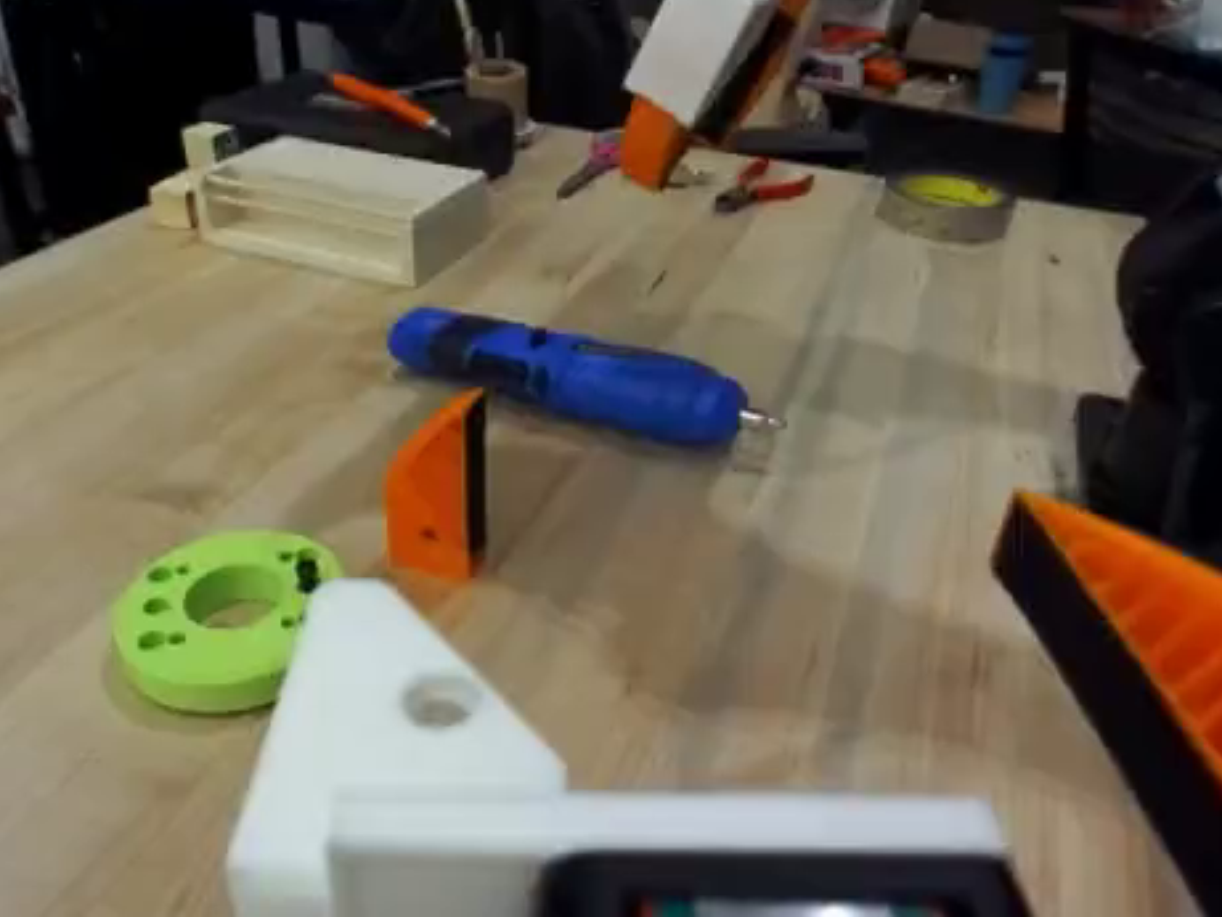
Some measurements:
From the camera, how far is the tape roll seen at (942,205)?
0.785 m.

Tell me how long the wooden block seen at (340,210) is, end to end.
0.210 m.

width check, the screwdriver seen at (640,390) vs 0.02 m: is it wider
(yes/no)
Yes.

